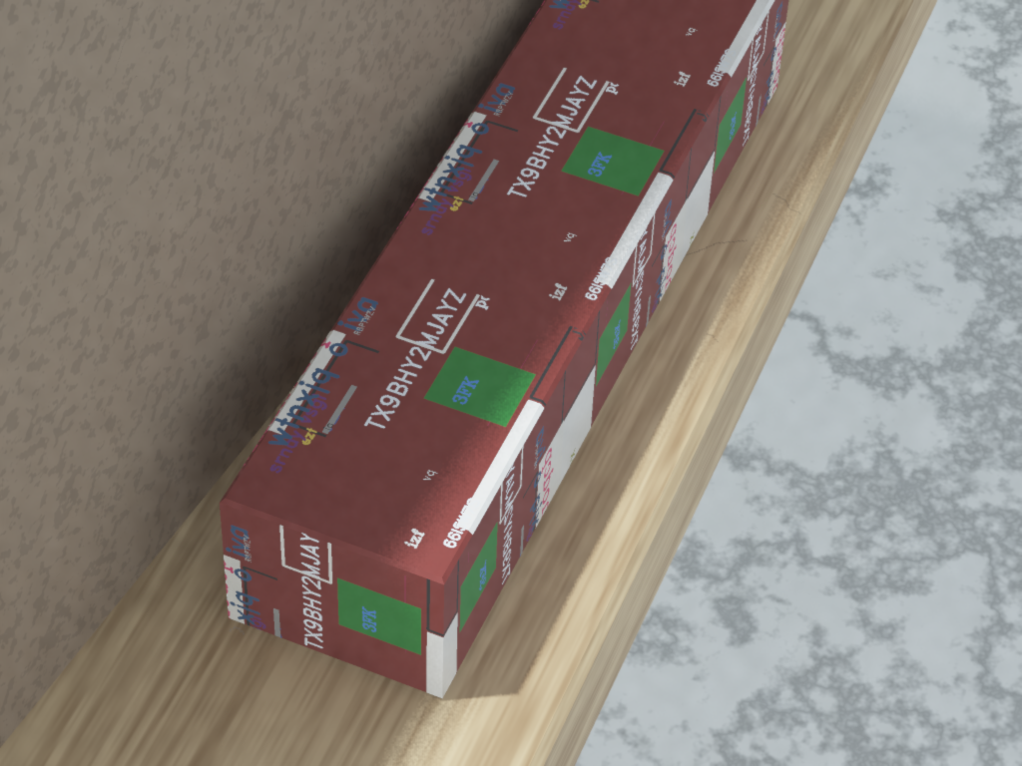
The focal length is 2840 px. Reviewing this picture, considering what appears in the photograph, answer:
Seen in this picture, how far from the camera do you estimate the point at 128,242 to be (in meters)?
0.48

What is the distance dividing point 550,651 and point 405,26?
4.93 inches

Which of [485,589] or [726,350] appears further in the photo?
[726,350]

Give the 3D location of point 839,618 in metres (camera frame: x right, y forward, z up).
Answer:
(0.175, 1.508, -0.125)

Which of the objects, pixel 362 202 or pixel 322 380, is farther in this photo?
pixel 362 202

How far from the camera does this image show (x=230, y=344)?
53.9 centimetres

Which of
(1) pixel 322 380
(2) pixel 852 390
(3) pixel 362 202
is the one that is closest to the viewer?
(1) pixel 322 380

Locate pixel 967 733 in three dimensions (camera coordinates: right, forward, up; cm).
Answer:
(23.5, 146.2, -18.1)

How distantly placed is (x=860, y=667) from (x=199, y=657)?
38.99 inches

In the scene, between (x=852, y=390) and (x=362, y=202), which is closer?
(x=362, y=202)

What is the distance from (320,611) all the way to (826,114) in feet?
0.60

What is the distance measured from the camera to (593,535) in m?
0.55

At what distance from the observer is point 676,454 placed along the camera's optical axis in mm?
567

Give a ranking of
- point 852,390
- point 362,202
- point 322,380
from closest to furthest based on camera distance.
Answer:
1. point 322,380
2. point 362,202
3. point 852,390

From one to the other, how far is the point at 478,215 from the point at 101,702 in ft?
0.39

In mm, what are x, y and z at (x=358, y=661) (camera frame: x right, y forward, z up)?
(-28, 529, -52)

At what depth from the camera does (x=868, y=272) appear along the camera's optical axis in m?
1.68

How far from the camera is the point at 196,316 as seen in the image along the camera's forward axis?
1.707 feet

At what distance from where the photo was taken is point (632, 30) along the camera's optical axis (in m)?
0.59

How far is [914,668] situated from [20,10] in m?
1.12

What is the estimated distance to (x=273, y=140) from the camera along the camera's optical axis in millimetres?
520

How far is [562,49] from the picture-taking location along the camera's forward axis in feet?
1.94

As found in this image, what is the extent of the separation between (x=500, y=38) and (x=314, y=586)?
0.474 ft
